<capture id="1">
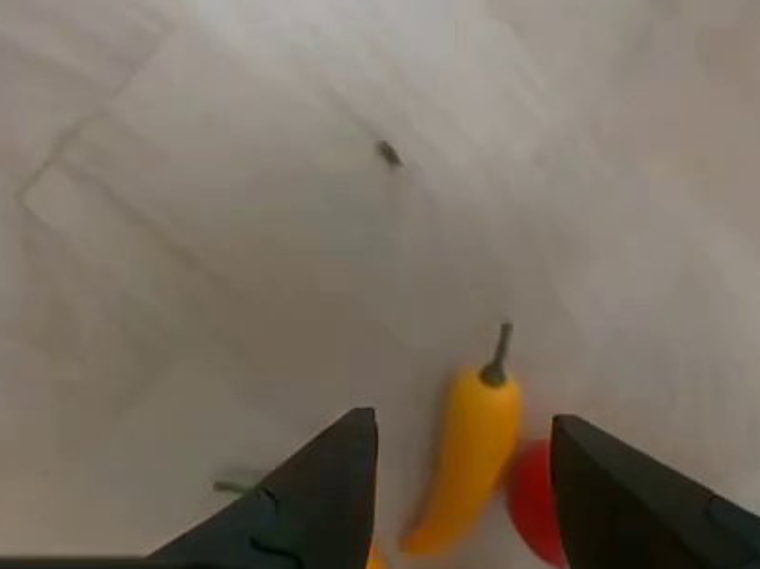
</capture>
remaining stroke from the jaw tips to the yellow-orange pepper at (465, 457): 2.2 centimeters
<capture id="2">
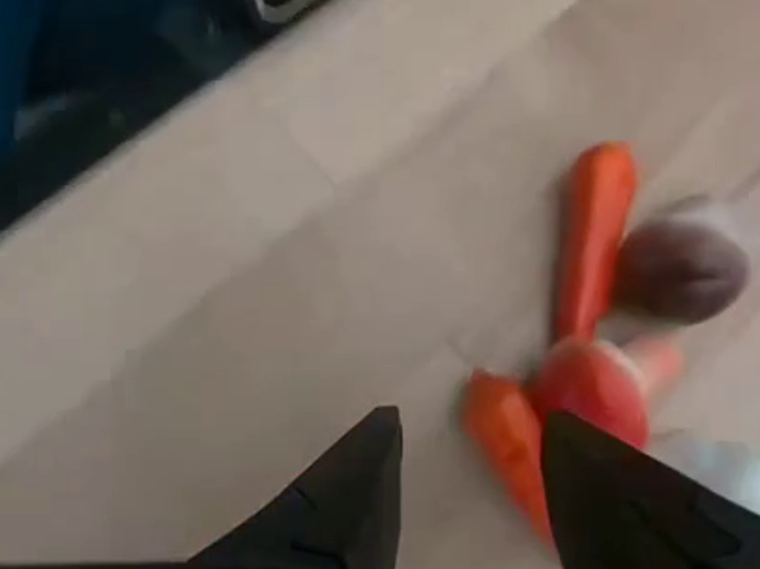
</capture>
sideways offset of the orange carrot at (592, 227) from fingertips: Right 3.2 centimeters
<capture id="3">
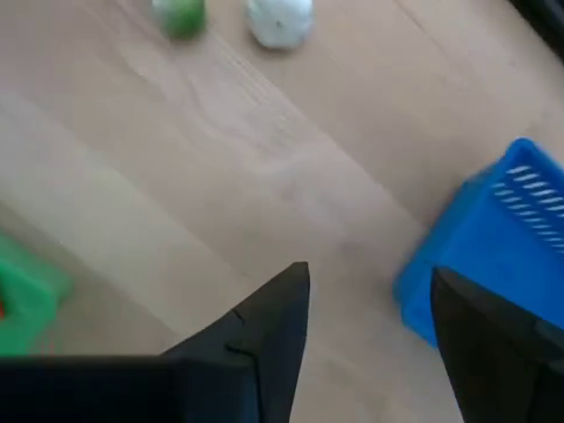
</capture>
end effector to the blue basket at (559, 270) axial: 13.6 centimeters
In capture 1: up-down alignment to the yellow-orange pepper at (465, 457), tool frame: Down 1.8 centimeters
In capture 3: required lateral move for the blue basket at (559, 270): Right
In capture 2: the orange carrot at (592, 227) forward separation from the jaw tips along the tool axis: 5.0 centimeters
